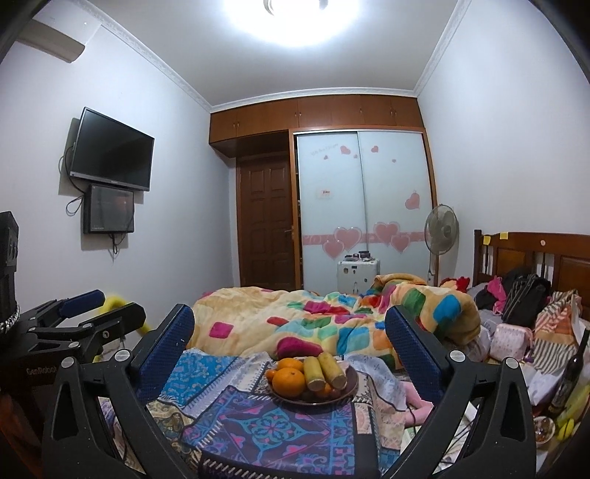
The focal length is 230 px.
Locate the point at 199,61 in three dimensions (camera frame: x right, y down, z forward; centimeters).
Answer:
(-82.9, -171.0, 149.1)

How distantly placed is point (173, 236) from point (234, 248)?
130.3cm

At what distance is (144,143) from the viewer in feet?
4.42

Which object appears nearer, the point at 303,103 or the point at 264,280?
the point at 303,103

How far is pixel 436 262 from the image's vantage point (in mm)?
1904

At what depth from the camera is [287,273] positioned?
301.6 centimetres

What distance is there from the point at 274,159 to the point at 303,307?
240.0 centimetres

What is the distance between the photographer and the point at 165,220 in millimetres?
1771

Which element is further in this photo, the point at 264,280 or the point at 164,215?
the point at 264,280

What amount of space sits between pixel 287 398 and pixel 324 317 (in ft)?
2.03

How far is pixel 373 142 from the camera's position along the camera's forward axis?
216.6 cm

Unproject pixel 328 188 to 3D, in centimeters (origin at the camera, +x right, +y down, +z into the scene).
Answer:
(41.9, -58.1, 230.9)

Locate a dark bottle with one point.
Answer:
[572, 372]

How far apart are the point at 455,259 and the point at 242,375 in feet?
6.79

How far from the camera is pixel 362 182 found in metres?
2.23

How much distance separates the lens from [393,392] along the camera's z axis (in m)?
0.47

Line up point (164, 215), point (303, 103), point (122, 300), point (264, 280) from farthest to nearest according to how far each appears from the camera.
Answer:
point (264, 280) > point (303, 103) > point (164, 215) > point (122, 300)

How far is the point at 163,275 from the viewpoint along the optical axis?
1.71 m
